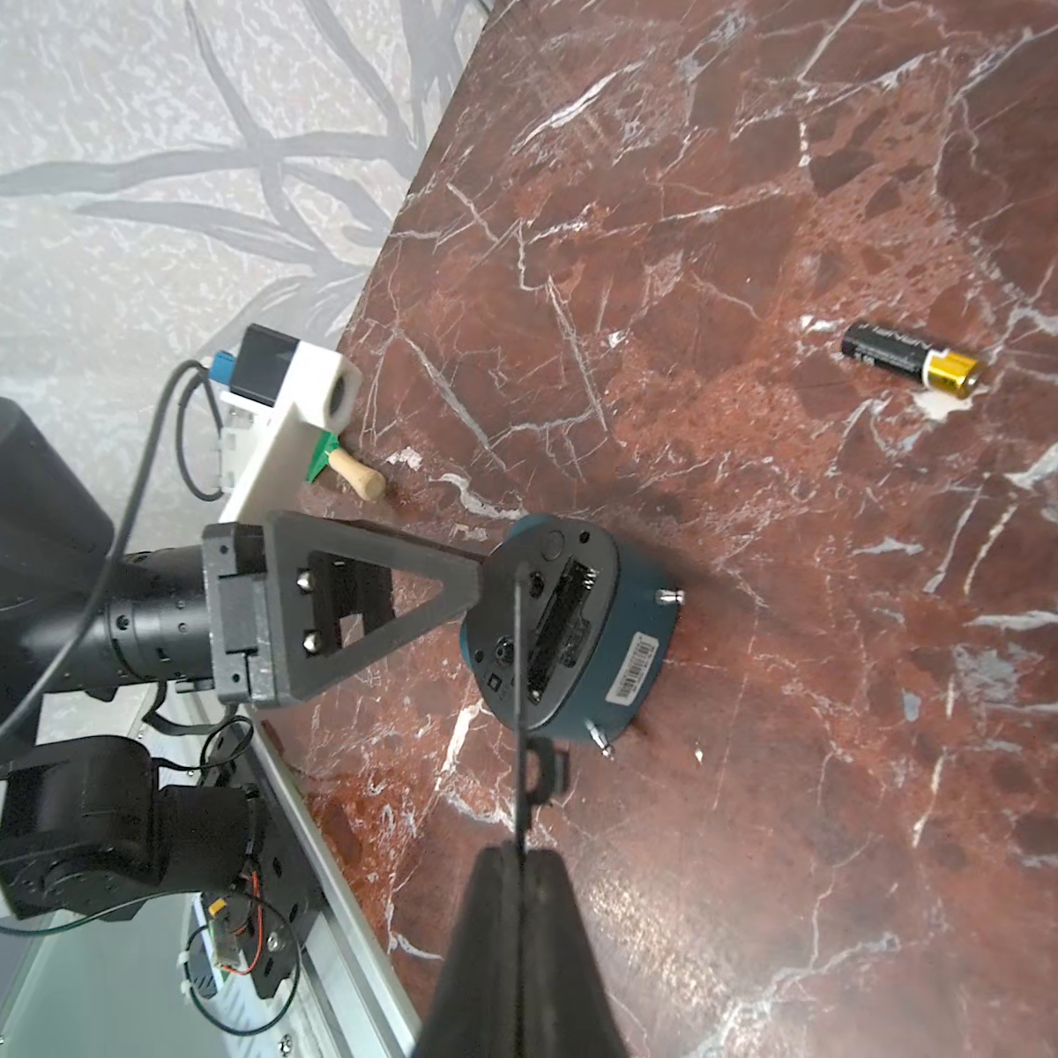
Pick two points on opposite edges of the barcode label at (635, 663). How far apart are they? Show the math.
Actual size ≈ 3.0 cm
Edges: (617, 704), (649, 635)
Apparent size = sqrt((649 - 617)^2 + (704 - 635)^2) = 76 px
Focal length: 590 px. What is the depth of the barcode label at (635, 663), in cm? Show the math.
Depth = focal length * actual size / apparent size = 590 * 3.0 / 76 = 23.3 cm
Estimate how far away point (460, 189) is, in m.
0.542
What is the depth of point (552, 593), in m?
0.249
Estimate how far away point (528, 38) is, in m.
0.546
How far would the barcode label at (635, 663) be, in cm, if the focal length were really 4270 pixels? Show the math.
Depth = focal length * actual size / apparent size = 4270 * 3.0 / 76 = 168.6 cm
